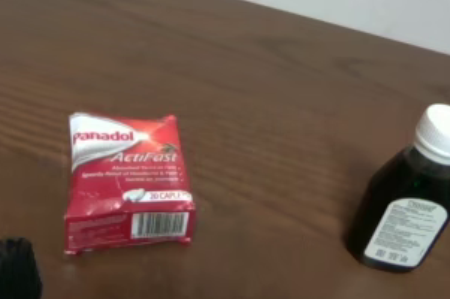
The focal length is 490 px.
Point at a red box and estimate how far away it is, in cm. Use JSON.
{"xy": [130, 208], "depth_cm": 26.5}
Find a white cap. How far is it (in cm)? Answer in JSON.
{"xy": [447, 130], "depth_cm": 25.5}
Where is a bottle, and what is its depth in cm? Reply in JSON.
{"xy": [407, 208], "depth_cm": 27.7}
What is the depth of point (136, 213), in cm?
26.7
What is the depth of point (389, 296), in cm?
29.2
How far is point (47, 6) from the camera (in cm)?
49.9
